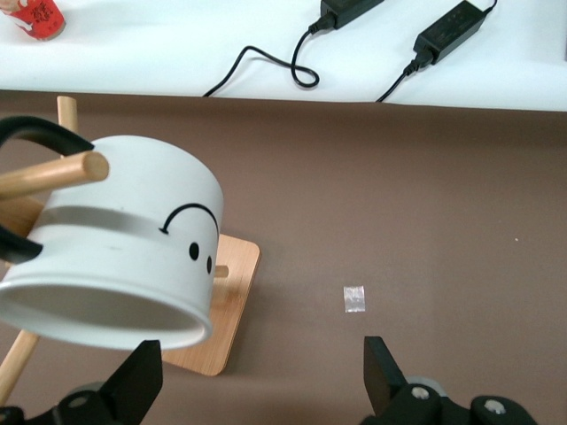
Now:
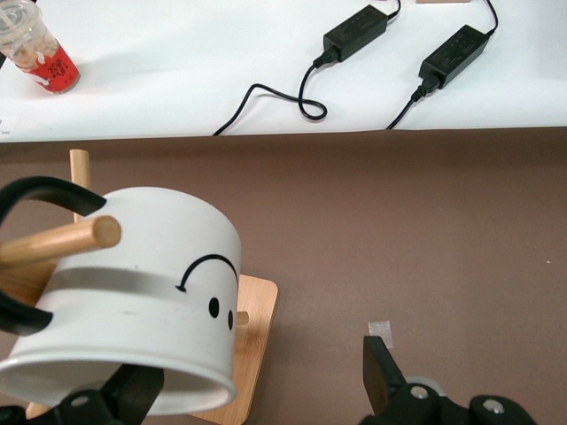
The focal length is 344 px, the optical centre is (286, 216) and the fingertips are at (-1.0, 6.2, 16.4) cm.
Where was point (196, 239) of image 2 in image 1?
[179, 188]
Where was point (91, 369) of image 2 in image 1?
[79, 297]
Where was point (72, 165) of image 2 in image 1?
[59, 110]
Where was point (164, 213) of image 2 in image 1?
[149, 161]
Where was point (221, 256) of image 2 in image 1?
[203, 206]
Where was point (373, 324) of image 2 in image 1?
[348, 289]
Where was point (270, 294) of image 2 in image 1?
[252, 255]
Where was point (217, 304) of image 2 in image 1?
[197, 248]
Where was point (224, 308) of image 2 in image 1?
[203, 253]
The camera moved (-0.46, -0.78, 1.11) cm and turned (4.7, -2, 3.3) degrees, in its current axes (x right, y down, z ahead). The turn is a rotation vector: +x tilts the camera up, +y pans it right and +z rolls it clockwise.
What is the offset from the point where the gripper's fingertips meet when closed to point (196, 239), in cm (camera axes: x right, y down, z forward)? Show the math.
In image 1: (179, 188)
Lens distortion: small
Corrected for the turn = (179, 188) rotated by (-4.7, 2, -3.3) degrees = (192, 222)
Disparity in y = 222 - 239 = -17 px
Pixels from centre = 222 - 216 = 6 px
Depth = (focal length * move down - pixels from centre * move ahead) / disparity = (344 * (-0.78) - 6 * 1.11) / (-17) = (-268.32 - 6.66) / (-17) = -274.98 / (-17) = 16.2 cm
Right of the camera = (x - centre x) * depth / focal length = (196 - 286) * 16.2 / 344 = -4.2 cm
Down from the camera = (y - centre y) * depth / focal length = (239 - 216) * 16.2 / 344 = 1.1 cm
From the fingertips = (right, down, depth) - fingertips = (-4.2, 1.1, 16.2) - (-1.0, 6.2, 16.4) = (-3.2, -5.1, -0.2) cm
If I closed now, would that point be between the fingertips? no
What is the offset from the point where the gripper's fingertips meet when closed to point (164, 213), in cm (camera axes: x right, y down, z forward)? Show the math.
In image 1: (149, 161)
Lens distortion: small
Corrected for the turn = (149, 161) rotated by (-4.7, 2, -3.3) degrees = (162, 198)
Disparity in y = 198 - 213 = -15 px
Pixels from centre = 198 - 216 = -18 px
Depth = (focal length * move down - pixels from centre * move ahead) / disparity = (344 * (-0.78) - (-18) * 1.11) / (-15) = (-268.32 - (-19.98)) / (-15) = -248.34 / (-15) = 16.6 cm
Right of the camera = (x - centre x) * depth / focal length = (164 - 286) * 16.6 / 344 = -5.9 cm
Down from the camera = (y - centre y) * depth / focal length = (213 - 216) * 16.6 / 344 = -0.1 cm
From the fingertips = (right, down, depth) - fingertips = (-5.9, -0.1, 16.6) - (-1.0, 6.2, 16.4) = (-4.9, -6.3, 0.2) cm
If I closed now, would that point be between the fingertips? no
